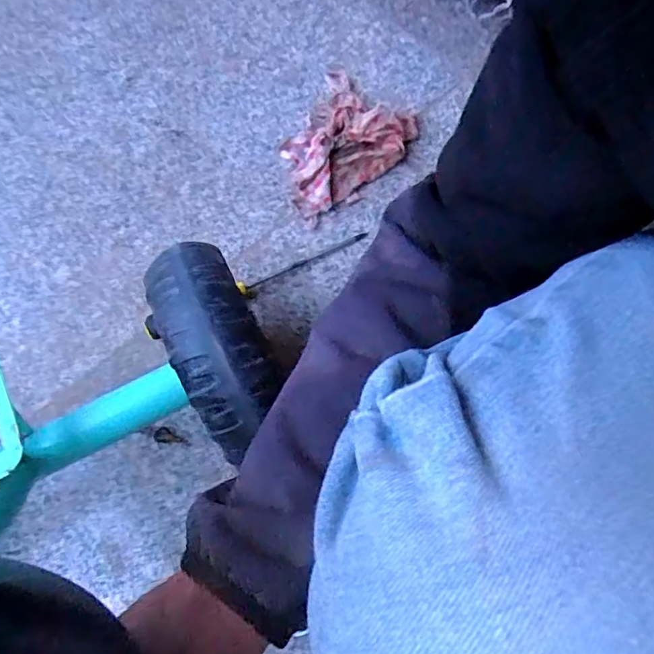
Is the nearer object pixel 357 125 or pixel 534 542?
pixel 534 542

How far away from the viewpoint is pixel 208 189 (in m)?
0.617

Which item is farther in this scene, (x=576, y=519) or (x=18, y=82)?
(x=18, y=82)

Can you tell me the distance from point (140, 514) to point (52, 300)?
24.8cm

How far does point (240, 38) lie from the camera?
2.243 ft

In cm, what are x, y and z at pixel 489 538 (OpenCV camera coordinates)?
(3.3, 4.3, 10.9)

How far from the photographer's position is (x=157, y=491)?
50.5cm

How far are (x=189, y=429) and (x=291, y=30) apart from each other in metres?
0.525

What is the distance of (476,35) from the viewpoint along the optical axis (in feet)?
2.153

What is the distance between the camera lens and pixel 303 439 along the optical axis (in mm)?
282

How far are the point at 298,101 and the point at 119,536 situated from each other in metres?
0.520

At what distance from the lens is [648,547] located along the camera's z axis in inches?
4.08

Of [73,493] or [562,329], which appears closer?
[562,329]

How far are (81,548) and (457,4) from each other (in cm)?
75.8

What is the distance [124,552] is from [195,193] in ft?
1.254

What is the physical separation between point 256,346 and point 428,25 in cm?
54.4

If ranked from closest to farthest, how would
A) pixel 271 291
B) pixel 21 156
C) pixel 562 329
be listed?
pixel 562 329 → pixel 271 291 → pixel 21 156

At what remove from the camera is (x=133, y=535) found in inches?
19.47

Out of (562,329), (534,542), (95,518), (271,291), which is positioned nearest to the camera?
(534,542)

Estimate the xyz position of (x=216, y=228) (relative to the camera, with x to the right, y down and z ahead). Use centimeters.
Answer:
(-12.4, -11.1, 59.7)

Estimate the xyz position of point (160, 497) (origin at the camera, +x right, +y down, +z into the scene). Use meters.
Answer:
(-0.156, 0.160, 0.504)

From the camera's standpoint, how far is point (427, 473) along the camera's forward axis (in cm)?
12.9

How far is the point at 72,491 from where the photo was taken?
50.9cm
